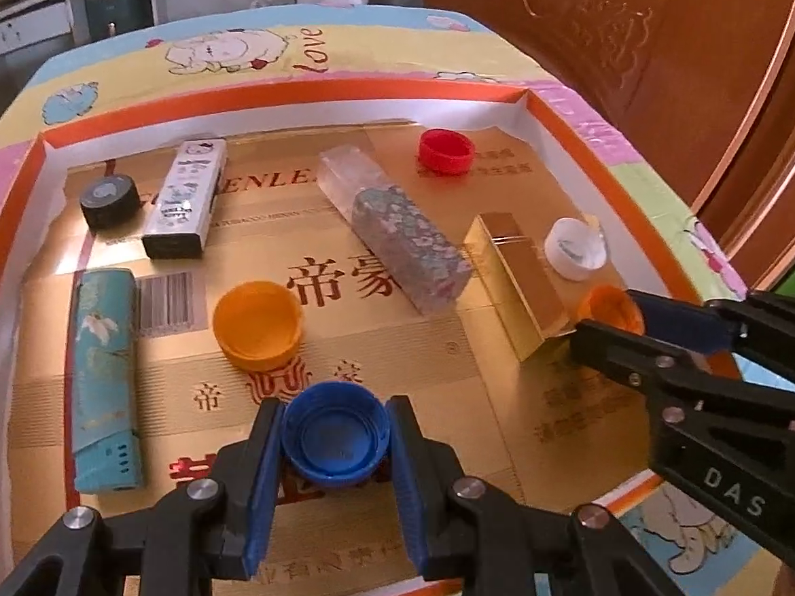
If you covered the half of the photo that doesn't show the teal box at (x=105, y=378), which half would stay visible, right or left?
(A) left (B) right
A
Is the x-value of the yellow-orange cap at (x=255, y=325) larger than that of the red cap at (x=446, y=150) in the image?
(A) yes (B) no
B
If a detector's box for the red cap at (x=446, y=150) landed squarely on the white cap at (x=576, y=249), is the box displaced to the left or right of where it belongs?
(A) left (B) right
B
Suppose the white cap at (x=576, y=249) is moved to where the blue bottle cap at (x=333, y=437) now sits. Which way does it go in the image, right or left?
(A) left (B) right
A
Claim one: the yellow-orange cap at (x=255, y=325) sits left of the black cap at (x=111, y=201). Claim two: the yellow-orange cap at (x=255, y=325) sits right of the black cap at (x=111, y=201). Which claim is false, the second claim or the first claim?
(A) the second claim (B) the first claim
B
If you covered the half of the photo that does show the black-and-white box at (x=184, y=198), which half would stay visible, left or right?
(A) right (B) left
A
